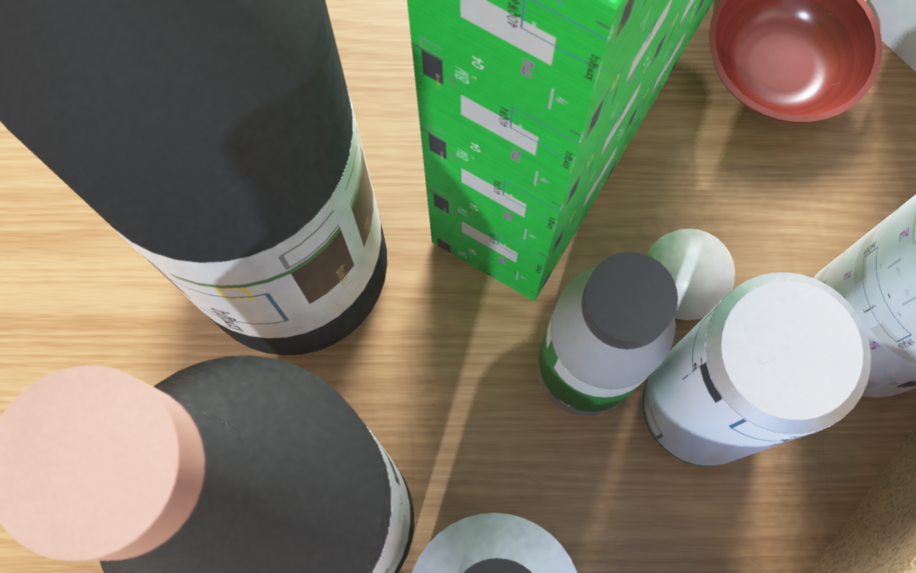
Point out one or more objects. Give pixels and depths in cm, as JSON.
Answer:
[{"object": "bowl", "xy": [796, 55], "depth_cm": 50.4}]

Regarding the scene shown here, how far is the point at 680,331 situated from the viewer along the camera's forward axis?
475 mm

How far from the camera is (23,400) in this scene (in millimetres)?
166

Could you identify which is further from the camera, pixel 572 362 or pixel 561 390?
pixel 561 390

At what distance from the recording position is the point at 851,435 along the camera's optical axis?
0.463 metres

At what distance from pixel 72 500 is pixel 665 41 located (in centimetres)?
28.4

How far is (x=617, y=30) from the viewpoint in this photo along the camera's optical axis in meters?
0.241

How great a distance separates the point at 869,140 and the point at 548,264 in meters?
0.179

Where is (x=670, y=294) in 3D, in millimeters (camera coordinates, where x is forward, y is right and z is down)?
(343, 69, 2)

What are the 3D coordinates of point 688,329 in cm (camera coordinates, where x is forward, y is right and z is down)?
(47.5, 10.4, 1.9)

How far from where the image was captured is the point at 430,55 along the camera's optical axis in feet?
0.973

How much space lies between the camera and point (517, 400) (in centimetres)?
46.8

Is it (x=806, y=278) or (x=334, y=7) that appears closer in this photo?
(x=806, y=278)

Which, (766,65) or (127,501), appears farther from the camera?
(766,65)

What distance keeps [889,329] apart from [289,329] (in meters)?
0.227

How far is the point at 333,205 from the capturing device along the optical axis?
0.335 m

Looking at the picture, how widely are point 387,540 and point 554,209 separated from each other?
121mm

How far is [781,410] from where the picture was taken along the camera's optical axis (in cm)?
33.2
